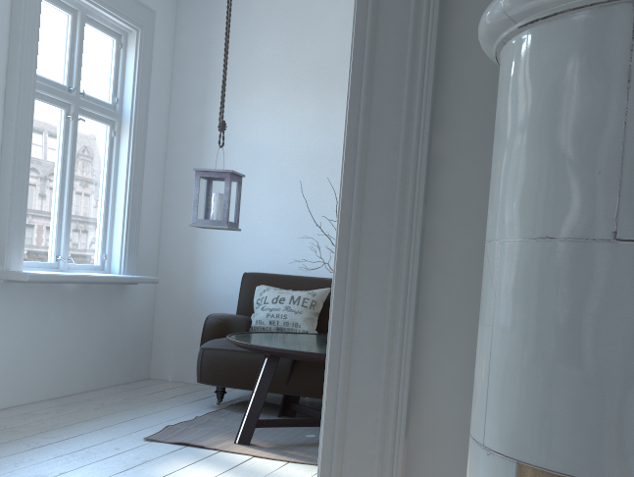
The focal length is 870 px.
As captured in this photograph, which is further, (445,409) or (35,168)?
(35,168)

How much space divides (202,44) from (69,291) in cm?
213

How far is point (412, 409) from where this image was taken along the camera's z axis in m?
1.78

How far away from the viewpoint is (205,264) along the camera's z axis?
20.5 feet

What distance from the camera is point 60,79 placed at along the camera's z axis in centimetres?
521

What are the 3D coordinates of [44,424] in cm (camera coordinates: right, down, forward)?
(-137, 94, 436)

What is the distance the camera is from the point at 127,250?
228 inches

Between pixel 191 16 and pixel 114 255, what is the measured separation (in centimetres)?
187

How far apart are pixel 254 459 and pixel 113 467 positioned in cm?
66

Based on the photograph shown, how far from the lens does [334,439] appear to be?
1767 mm

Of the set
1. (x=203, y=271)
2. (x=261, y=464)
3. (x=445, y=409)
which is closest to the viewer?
(x=445, y=409)

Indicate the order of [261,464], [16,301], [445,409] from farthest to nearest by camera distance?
1. [16,301]
2. [261,464]
3. [445,409]

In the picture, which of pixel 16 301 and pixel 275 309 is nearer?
pixel 16 301

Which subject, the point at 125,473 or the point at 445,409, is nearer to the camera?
the point at 445,409

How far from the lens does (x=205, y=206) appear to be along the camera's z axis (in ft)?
15.7

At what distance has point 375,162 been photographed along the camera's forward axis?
70.0 inches

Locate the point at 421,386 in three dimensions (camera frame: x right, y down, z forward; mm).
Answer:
(217, 305, 1777)

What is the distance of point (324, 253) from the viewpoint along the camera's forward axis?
19.7ft

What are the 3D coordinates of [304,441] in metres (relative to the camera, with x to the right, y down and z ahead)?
(-0.07, 1.04, 4.40)

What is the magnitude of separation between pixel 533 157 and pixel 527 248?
131mm

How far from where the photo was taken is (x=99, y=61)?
561 cm

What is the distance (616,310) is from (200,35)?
18.4 feet

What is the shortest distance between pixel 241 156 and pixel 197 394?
5.56 feet
